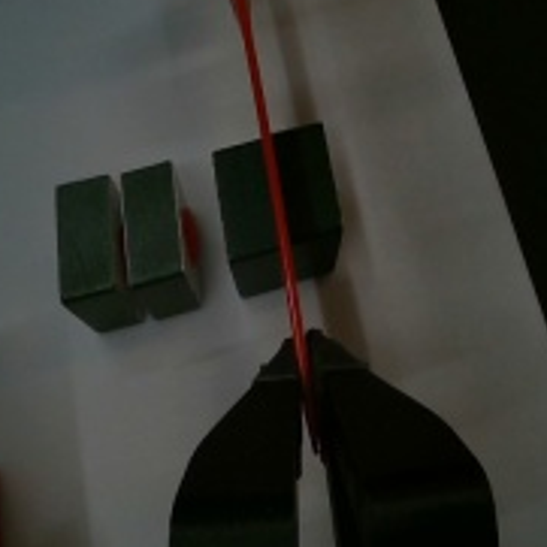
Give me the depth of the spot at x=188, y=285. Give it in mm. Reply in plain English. The spot at x=188, y=285 sits 182 mm from the camera.
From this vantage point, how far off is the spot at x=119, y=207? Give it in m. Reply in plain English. The depth of the spot at x=119, y=207 is 0.190 m.
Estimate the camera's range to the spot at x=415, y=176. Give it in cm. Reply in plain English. The spot at x=415, y=176 has a depth from the camera of 21.7 cm.
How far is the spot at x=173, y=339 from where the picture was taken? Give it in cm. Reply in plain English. Along the camera's viewing axis, the spot at x=173, y=339 is 20.3 cm out.
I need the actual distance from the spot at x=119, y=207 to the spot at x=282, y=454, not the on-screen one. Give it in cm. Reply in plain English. The segment joining the spot at x=119, y=207 and the spot at x=282, y=454 has a length of 13.2 cm.
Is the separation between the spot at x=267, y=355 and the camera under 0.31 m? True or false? True.
